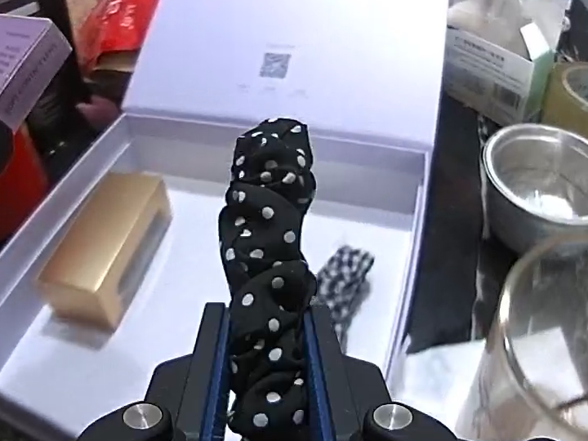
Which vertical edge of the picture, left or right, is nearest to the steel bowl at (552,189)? right
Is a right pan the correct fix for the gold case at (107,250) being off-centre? no
